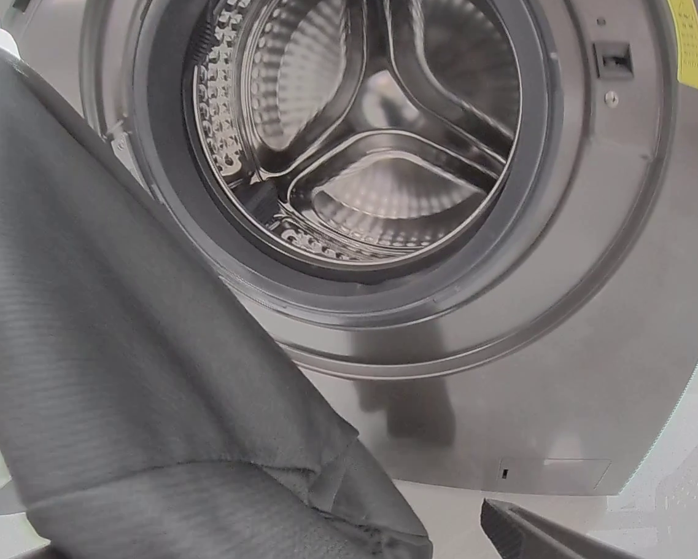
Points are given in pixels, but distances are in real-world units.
Q: I'd like to know the distance between the spot at [588, 281] and the spot at [279, 292].
A: 25.4 centimetres
Q: I'd like to know the distance between the spot at [395, 102] and the spot at [290, 279].
A: 30.5 centimetres
Q: I'd like to know the distance between the spot at [587, 364] and the spot at [353, 155].
A: 42.3 centimetres
Q: The spot at [279, 292] vs the spot at [353, 155]: is the first one farther from the camera? Reply YES or NO.
A: NO
Q: does the spot at [395, 102] exceed 20 centimetres in distance from the camera
Reply YES or NO.
A: YES
